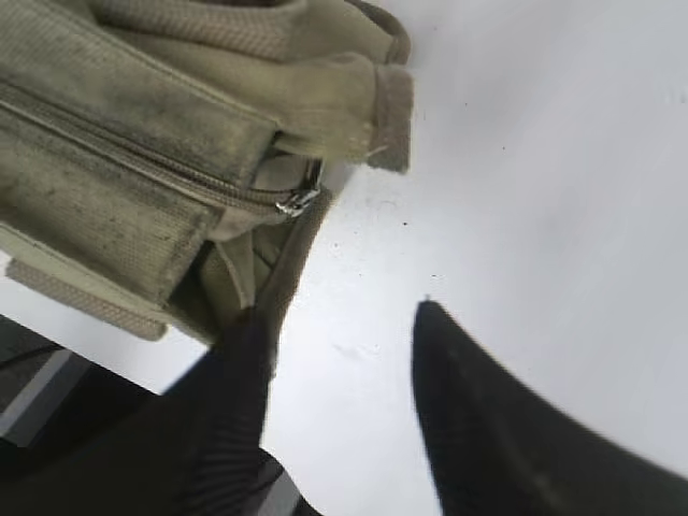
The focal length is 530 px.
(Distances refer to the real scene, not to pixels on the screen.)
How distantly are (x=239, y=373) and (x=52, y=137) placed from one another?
0.339ft

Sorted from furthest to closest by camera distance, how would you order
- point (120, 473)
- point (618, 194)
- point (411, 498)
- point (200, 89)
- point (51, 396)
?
1. point (51, 396)
2. point (411, 498)
3. point (618, 194)
4. point (200, 89)
5. point (120, 473)

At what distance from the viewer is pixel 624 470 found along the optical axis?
0.062 m

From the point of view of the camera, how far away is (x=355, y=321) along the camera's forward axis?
342 mm

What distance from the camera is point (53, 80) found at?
146mm

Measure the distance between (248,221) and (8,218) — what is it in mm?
70

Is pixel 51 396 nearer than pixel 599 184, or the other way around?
pixel 599 184

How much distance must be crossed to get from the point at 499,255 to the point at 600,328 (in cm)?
7.7

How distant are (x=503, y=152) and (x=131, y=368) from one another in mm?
284

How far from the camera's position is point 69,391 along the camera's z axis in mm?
715

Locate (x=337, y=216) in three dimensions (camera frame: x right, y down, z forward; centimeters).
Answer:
(-0.6, -1.4, 32.8)

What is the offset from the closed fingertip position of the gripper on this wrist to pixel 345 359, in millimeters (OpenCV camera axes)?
(1, 55, 228)

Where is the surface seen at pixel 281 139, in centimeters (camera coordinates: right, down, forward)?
(-2.0, -3.0, 15.8)

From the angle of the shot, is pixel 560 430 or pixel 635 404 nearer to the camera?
pixel 560 430

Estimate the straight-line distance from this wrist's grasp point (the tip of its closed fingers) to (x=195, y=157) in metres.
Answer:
0.069

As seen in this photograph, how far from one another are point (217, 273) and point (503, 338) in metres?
0.220

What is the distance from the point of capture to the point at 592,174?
1.008ft

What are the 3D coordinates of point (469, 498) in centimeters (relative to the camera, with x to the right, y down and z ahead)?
(1.8, 3.8, 7.8)

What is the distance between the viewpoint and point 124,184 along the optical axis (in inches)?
6.01

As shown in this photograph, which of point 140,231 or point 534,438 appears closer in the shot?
point 534,438

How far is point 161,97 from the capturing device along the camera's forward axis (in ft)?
0.476

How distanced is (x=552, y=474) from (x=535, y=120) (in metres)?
0.275

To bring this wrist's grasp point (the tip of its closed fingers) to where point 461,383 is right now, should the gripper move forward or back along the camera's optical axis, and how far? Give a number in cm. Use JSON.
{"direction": "back", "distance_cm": 3.6}

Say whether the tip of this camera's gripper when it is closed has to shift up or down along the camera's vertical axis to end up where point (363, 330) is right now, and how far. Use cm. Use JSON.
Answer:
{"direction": "down", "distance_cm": 3.4}

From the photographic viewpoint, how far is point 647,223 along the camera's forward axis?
1.016 feet

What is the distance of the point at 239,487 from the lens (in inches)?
3.70

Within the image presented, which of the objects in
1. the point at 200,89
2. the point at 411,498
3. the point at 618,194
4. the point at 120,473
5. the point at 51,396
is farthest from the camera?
the point at 51,396
